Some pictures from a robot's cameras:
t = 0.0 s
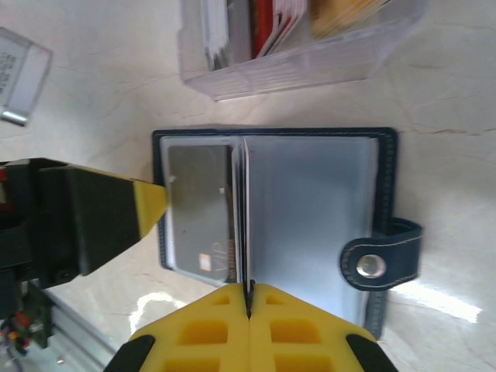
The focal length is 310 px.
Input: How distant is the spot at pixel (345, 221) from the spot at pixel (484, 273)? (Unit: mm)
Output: about 61 mm
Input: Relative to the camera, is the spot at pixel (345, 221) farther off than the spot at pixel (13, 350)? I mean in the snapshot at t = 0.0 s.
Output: no
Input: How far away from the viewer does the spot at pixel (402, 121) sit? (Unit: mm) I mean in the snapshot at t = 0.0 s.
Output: about 137 mm
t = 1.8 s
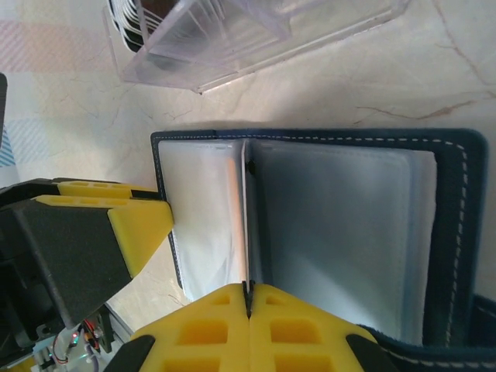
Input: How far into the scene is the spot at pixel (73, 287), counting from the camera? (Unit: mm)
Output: about 137 mm
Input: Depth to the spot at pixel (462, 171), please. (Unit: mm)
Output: about 78 mm
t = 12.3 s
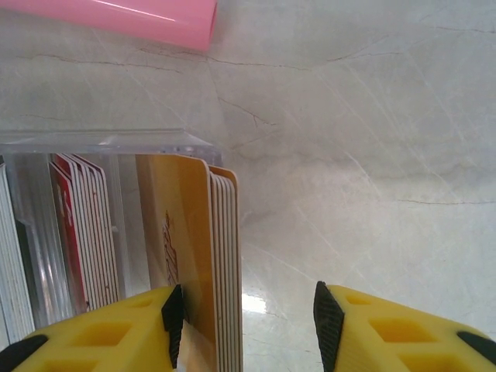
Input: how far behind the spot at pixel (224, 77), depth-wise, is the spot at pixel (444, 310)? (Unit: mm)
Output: about 23 mm
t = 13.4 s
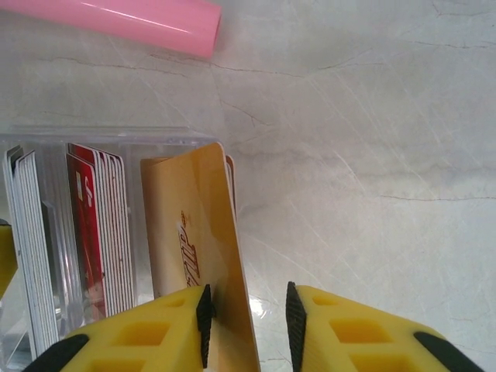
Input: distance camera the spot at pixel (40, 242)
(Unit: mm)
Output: about 110 mm
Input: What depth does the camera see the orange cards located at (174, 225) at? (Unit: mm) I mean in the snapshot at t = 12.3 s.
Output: about 97 mm
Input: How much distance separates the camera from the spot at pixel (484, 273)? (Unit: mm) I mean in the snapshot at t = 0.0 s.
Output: about 130 mm
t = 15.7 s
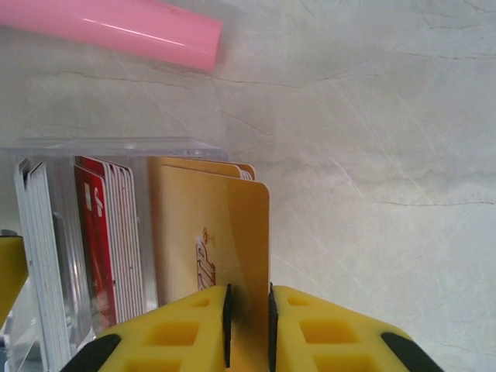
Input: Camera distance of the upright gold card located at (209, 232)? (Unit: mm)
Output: about 99 mm
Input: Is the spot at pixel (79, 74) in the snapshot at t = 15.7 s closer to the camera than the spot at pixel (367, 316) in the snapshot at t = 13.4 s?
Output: no
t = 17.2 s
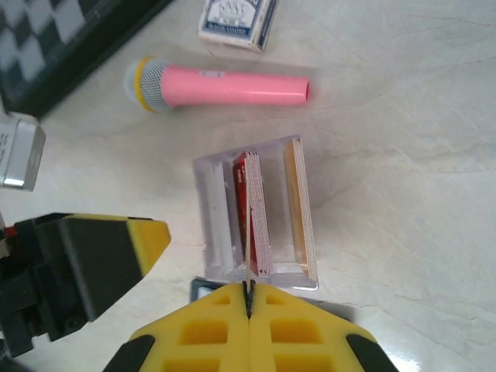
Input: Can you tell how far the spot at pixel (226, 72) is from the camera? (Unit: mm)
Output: about 266 mm
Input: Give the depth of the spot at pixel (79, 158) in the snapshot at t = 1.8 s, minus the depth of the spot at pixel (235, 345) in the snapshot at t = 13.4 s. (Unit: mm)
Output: 205 mm
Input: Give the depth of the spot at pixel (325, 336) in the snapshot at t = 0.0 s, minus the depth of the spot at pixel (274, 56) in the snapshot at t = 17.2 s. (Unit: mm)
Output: -210 mm
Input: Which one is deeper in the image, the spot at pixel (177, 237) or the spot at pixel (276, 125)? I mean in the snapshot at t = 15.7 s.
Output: the spot at pixel (276, 125)
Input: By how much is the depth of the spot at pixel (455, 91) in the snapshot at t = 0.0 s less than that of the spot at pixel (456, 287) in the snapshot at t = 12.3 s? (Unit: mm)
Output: 28 mm
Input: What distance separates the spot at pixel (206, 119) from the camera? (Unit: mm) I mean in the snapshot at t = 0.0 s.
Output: about 194 mm
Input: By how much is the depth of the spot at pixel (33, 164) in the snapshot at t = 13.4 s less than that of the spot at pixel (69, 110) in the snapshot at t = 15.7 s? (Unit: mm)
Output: 50 mm
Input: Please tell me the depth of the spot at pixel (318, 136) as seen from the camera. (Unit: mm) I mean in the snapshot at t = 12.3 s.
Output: about 138 mm
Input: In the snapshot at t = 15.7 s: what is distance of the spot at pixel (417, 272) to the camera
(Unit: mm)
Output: about 171 mm
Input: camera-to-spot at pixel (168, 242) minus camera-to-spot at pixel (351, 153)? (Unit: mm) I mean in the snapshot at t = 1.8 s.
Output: about 115 mm
